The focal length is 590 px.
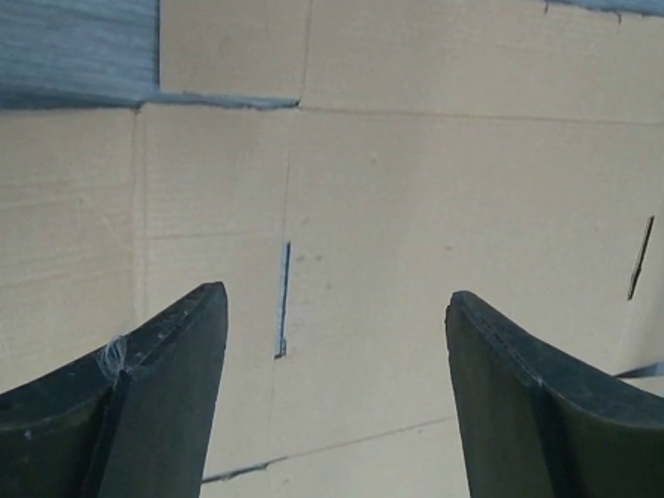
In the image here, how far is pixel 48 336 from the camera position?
0.236m

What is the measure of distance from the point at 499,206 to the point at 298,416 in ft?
0.503

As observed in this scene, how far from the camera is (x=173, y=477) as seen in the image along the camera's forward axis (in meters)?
0.107

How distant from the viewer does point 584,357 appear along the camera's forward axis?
0.402 meters

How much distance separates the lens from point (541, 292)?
35.8cm

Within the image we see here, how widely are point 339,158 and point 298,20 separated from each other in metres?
0.062

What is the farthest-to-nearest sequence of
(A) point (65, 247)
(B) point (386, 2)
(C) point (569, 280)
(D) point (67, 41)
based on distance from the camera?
(C) point (569, 280)
(B) point (386, 2)
(A) point (65, 247)
(D) point (67, 41)

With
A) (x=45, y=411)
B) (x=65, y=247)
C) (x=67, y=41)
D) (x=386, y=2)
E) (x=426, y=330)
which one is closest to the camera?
(x=45, y=411)

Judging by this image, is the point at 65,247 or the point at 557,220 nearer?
the point at 65,247

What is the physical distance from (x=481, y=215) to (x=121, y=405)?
0.262 m

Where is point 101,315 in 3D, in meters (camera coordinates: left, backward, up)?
(0.094, -0.242, -0.027)

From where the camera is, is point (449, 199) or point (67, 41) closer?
point (67, 41)

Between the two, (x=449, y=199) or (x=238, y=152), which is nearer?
(x=238, y=152)

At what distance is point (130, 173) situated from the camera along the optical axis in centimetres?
22.8

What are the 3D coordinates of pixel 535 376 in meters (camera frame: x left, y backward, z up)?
(-0.030, -0.088, -0.019)

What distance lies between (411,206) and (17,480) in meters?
0.250

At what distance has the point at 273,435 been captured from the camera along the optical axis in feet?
0.995

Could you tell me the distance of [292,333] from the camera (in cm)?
28.7

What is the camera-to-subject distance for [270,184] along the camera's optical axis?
0.255 meters

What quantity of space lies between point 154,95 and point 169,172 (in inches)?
1.20

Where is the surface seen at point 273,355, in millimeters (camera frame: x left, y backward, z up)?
(28, -286, -51)

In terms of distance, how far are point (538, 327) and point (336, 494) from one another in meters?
0.158

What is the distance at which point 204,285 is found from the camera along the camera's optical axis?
145mm
